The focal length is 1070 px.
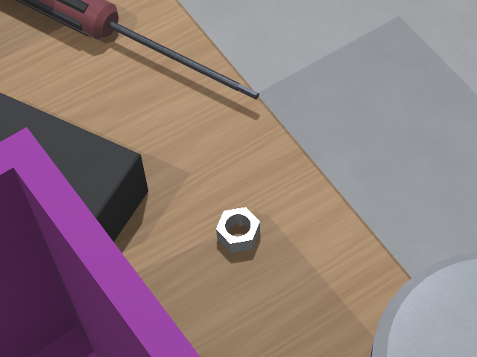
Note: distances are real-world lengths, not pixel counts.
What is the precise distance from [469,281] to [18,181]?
14.2 centimetres

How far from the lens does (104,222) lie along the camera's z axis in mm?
435

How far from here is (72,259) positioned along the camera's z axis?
32.9 centimetres

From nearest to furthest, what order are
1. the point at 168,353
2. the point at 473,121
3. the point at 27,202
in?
the point at 168,353
the point at 27,202
the point at 473,121

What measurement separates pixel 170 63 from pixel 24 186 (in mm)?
183

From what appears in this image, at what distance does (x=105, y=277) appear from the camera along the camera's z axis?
309mm

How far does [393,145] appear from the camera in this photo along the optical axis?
1.416m

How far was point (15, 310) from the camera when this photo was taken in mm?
393

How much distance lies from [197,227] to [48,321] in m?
0.078

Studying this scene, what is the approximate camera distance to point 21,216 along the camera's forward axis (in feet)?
1.157

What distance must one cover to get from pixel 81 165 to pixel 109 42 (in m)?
0.095

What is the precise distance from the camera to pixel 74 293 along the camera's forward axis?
37.4cm

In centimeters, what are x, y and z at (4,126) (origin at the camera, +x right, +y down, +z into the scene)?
(-9.9, -2.2, 45.1)

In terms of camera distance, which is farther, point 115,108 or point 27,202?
point 115,108

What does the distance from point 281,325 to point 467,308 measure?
0.131m

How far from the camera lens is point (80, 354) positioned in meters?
0.423

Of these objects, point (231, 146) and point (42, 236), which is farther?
point (231, 146)

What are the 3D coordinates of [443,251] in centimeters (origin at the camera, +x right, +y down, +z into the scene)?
(25.4, 9.1, 132.8)

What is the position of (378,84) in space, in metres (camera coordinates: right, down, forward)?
(0.193, -0.129, 1.471)

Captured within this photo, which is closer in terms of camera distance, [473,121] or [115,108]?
[115,108]

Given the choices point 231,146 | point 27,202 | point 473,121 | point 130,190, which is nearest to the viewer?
point 27,202

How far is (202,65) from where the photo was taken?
0.489 meters

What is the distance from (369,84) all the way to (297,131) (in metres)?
0.127
